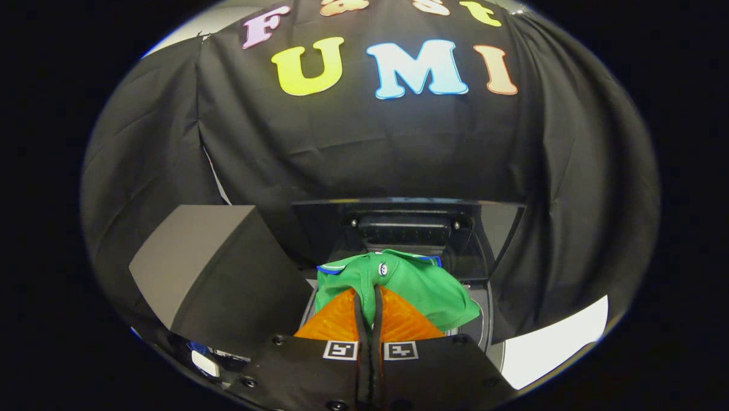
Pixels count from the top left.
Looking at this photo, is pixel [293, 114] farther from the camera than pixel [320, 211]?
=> Yes
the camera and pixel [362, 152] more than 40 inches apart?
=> No
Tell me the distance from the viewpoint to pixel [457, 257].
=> Depth: 11.9 inches.
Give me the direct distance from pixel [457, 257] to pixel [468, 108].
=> I get 25.6 inches.
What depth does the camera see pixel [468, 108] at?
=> Around 23.8 inches.
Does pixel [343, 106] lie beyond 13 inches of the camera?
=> Yes
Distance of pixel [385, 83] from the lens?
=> That's 24.3 inches.
